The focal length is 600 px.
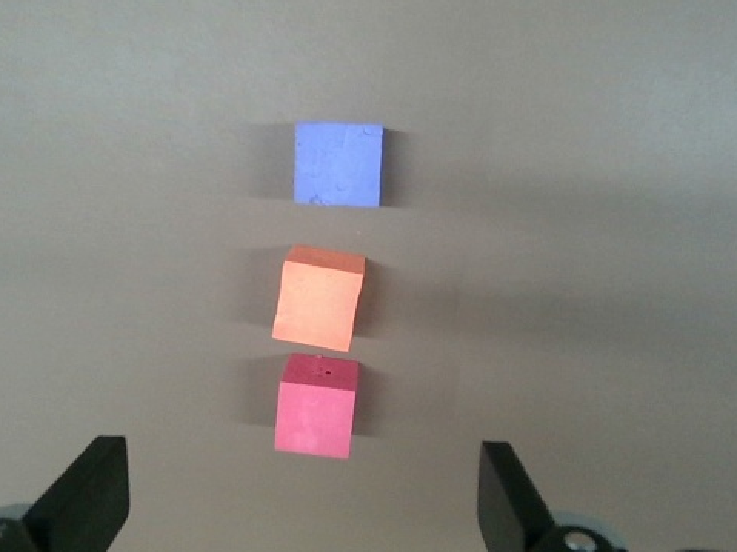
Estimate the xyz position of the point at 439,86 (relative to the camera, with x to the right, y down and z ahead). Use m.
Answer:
(0.056, -0.150, 0.468)

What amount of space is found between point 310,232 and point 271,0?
7.34 inches

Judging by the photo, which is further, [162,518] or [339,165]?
[162,518]

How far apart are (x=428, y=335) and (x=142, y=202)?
0.881ft

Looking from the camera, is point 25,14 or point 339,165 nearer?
point 339,165

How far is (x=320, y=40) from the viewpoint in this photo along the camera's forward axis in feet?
1.508

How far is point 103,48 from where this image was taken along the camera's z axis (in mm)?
462

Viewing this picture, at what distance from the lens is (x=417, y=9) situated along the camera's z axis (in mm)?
453

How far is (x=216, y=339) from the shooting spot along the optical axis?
0.522 meters

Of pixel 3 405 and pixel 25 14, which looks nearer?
pixel 25 14

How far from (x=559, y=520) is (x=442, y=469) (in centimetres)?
11.8

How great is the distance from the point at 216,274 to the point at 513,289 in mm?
252

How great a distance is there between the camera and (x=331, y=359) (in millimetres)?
521

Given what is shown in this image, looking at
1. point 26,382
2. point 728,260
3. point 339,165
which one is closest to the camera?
point 339,165

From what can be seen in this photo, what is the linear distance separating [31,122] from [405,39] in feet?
1.034

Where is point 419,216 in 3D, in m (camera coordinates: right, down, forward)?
(0.041, -0.050, 0.493)

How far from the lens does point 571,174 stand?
483mm

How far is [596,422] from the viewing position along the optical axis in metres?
0.535

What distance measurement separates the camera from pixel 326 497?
0.557 m

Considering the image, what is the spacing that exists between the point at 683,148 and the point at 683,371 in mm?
189

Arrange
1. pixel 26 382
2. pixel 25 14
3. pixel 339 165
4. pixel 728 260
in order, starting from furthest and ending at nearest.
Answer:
pixel 26 382
pixel 728 260
pixel 25 14
pixel 339 165

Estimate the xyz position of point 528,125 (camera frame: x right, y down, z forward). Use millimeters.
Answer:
(127, -120, 474)

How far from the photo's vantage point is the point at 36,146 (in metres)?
0.482
